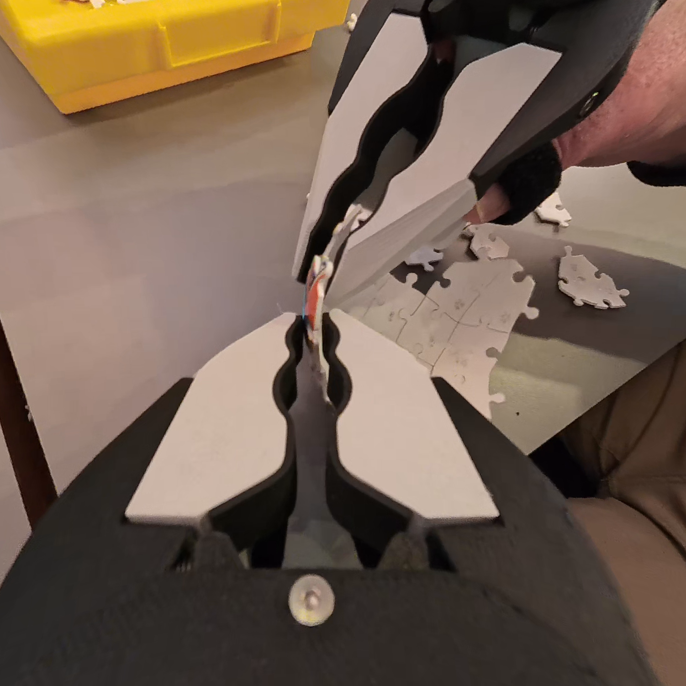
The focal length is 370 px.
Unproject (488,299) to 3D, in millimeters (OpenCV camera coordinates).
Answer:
(91, -27, 242)

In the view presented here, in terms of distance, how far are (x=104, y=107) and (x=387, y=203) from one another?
0.653 ft

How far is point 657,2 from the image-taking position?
10.7cm

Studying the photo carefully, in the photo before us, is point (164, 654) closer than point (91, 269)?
Yes

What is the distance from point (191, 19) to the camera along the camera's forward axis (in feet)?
0.614

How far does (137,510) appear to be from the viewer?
6.1 cm

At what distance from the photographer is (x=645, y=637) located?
0.223 meters

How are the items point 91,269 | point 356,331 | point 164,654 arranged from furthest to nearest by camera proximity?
point 91,269 → point 356,331 → point 164,654

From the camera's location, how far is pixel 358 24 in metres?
0.143

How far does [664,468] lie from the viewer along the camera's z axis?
0.313 meters

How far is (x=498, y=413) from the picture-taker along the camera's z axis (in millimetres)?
213

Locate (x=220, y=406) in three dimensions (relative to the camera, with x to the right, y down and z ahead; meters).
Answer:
(-0.029, 0.015, 0.083)

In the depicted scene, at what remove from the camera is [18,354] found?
148 mm

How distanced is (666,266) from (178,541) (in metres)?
0.388

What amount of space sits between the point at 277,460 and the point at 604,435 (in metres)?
0.375

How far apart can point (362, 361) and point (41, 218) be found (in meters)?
0.185

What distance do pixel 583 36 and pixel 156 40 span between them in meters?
0.192

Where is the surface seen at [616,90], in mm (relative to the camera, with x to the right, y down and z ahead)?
(96, -89, 139)

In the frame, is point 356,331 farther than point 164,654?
Yes

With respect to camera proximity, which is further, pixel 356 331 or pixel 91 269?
pixel 91 269

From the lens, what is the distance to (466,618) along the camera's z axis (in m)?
0.048

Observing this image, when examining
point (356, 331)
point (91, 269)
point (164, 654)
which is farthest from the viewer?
point (91, 269)

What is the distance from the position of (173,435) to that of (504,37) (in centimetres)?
16.3
